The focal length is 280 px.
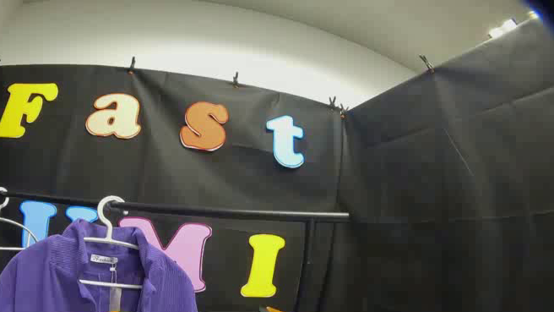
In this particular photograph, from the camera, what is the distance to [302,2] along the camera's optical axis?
1.852 meters

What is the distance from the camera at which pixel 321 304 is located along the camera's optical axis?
1.044 meters

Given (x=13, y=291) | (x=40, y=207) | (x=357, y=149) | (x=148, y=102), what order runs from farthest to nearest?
(x=357, y=149) → (x=148, y=102) → (x=40, y=207) → (x=13, y=291)

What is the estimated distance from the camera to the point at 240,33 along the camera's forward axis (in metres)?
1.745

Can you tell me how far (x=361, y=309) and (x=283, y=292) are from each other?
35.4 centimetres

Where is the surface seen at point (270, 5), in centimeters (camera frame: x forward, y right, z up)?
(188.9, 5.8, 136.8)

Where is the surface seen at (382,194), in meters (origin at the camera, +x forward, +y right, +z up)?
(1.102, 0.463, -0.168)

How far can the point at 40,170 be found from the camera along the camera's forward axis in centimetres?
75.4

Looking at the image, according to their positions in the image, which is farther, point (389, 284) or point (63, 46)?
point (63, 46)

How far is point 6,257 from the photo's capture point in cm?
56.2

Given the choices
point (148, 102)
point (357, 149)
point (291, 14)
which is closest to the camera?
point (148, 102)

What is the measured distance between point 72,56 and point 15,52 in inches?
18.76

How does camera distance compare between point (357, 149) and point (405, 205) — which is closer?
point (405, 205)

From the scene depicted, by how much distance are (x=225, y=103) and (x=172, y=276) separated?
92.5 cm

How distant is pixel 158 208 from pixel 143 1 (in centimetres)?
198.8

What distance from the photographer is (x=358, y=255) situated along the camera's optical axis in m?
1.053

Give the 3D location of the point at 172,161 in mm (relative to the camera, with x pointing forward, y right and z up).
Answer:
(1001, -404, -22)

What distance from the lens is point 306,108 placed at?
4.633ft

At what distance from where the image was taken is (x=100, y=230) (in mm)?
417

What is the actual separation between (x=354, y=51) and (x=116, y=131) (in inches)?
82.47

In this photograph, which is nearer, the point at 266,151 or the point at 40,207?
the point at 40,207

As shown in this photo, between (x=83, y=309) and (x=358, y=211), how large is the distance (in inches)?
43.23

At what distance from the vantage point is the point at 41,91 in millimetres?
842
